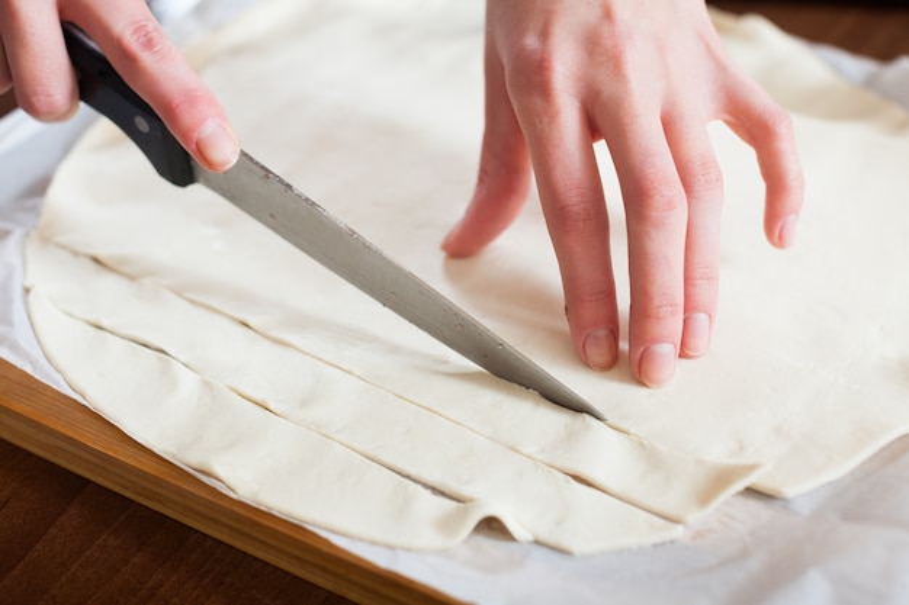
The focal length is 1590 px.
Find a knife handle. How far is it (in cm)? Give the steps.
Location: (125, 108)
Edge pixels: (63, 25), (189, 183)
Apparent span = sqrt((189 - 63)^2 + (183 - 25)^2) = 202 px
Actual span ≈ 6.5 cm
Distance from the camera = focal length * actual span / apparent span = 1590 * 6.5 / 202 = 51.2 cm
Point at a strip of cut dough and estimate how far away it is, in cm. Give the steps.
Location: (384, 411)
Edge pixels: (29, 277), (715, 504)
Apparent span = sqrt((715 - 29)^2 + (504 - 277)^2) = 723 px
Actual span ≈ 22.5 cm
Distance from the camera = focal length * actual span / apparent span = 1590 * 22.5 / 723 = 49.5 cm
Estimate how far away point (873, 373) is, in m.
0.506
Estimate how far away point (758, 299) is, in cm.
53.2
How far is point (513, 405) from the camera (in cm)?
49.5
